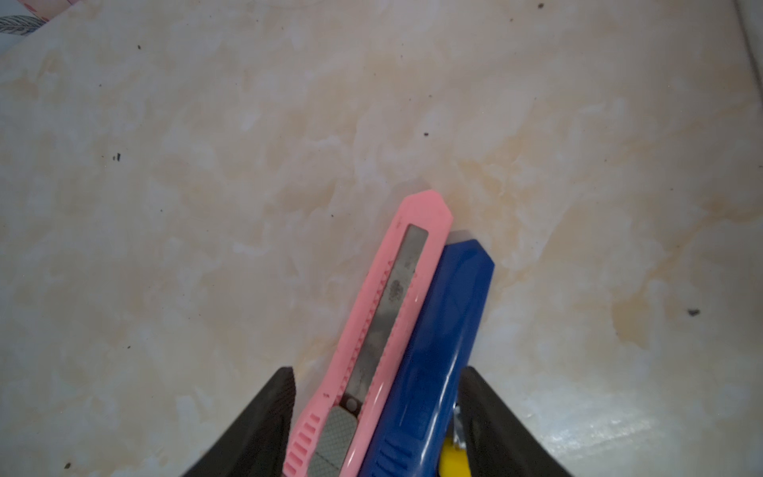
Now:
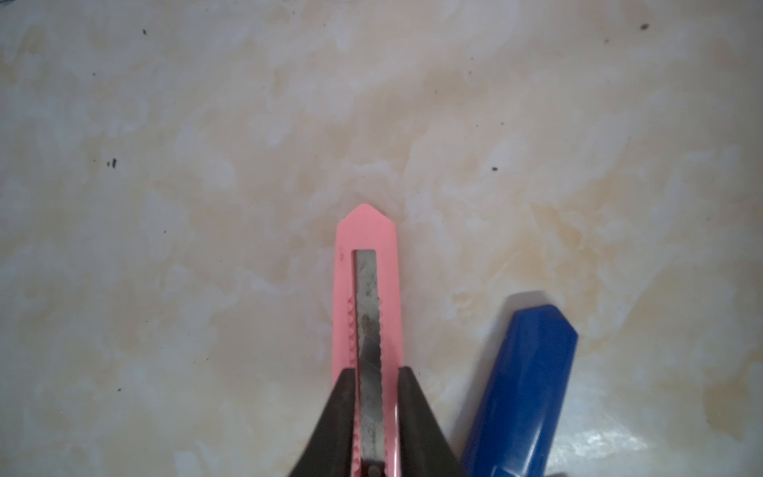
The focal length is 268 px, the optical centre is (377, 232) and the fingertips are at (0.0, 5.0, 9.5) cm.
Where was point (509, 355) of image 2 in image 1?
[435, 286]
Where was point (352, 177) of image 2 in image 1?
[311, 151]
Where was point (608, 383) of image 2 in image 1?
[531, 309]
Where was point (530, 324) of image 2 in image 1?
[453, 257]
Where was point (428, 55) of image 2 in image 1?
[368, 45]
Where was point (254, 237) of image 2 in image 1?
[233, 208]
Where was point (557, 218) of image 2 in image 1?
[480, 171]
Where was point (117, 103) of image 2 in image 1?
[120, 107]
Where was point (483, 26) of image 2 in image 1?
[411, 18]
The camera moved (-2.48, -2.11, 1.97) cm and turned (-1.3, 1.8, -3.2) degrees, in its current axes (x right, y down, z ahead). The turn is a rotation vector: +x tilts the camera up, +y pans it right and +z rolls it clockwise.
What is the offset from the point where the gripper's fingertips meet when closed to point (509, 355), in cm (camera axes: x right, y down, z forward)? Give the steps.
Same point in image 1: (435, 286)
Lens distortion: small
Without the rotation = (435, 286) rotated by (1.3, -1.8, 3.2) degrees = (423, 282)
Parallax in x = 423 - 509 = -86 px
Pixels from centre = 423 - 377 = 46 px
Depth = (focal length * move right - pixels from centre * move ahead) / parallax = (268 * (-2.48) - 46 * 1.97) / (-86) = (-664.64 - 90.62) / (-86) = -755.26 / (-86) = 8.8 cm
Right of the camera ≈ 4.3 cm
Down from the camera ≈ 3.8 cm
Offset = (right, down, depth) - fingertips = (4.3, 3.8, 8.8) - (0.0, 5.0, 9.5) = (4.3, -1.2, -0.7) cm
Would the fingertips close on that exact spot? maybe
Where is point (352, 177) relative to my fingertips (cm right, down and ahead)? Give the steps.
Same point in image 1: (311, 151)
Lens distortion: small
Without the rotation = (311, 151) rotated by (1.3, -1.8, 3.2) degrees = (306, 140)
Parallax in x = 306 - 352 = -46 px
Pixels from centre = 306 - 377 = -71 px
Depth = (focal length * move right - pixels from centre * move ahead) / parallax = (268 * (-2.48) - (-71) * 1.97) / (-46) = (-664.64 - (-139.87)) / (-46) = -524.77 / (-46) = 11.4 cm
Right of the camera = (x - centre x) * depth / focal length = (352 - 377) * 11.4 / 268 = -1.1 cm
Down from the camera = (y - centre y) * depth / focal length = (177 - 232) * 11.4 / 268 = -2.3 cm
Offset = (right, down, depth) - fingertips = (-1.1, -2.3, 11.4) - (0.0, 5.0, 9.5) = (-1.1, -7.3, 1.9) cm
Would the fingertips close on that exact spot? no
